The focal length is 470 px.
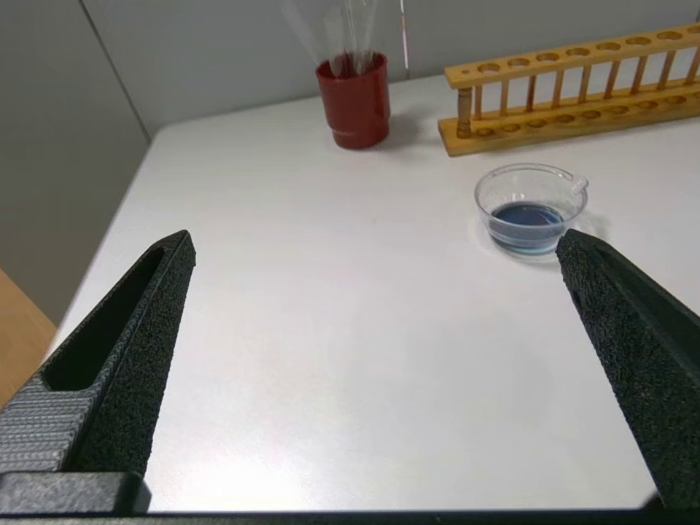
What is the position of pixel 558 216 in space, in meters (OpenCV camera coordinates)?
(0.180, -0.040, 0.410)

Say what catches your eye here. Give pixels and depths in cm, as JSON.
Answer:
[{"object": "red cup", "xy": [353, 101], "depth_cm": 51.7}]

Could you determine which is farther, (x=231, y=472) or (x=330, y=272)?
(x=330, y=272)

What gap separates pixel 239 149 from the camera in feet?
1.965

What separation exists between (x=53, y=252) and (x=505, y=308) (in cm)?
87.4

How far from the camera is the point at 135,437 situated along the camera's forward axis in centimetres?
8.5

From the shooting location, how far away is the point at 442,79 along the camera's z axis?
25.17 inches

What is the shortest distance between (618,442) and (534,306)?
10.8 centimetres

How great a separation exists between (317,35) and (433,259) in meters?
0.404

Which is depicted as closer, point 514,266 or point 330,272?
point 514,266

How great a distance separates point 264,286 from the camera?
1.370 ft

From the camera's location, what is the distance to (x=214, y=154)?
1.976 ft

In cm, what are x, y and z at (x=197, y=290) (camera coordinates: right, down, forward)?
(-14.0, 2.6, 42.7)

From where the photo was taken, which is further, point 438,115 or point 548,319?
point 438,115

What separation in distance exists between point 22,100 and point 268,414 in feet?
2.133

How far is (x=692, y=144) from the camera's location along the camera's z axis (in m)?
0.455

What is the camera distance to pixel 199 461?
0.308 meters

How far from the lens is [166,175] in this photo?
58.9cm
